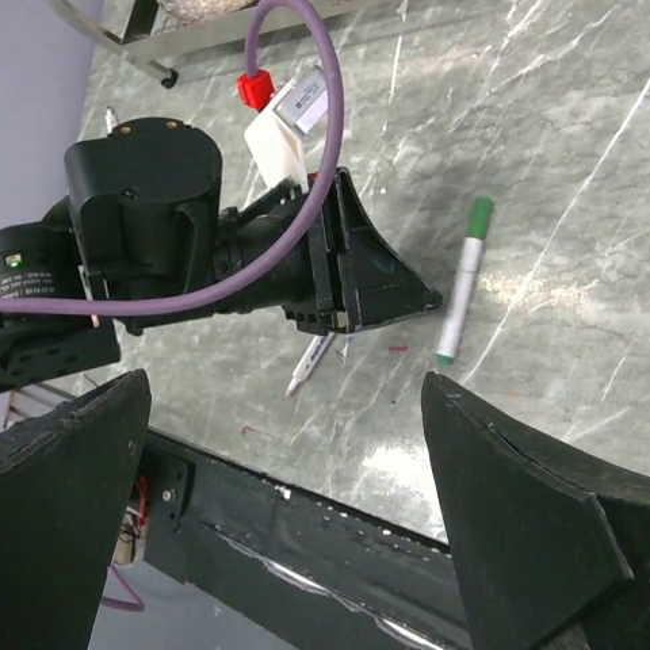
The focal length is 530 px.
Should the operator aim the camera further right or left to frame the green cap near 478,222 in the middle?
right

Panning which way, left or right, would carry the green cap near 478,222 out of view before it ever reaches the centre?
left

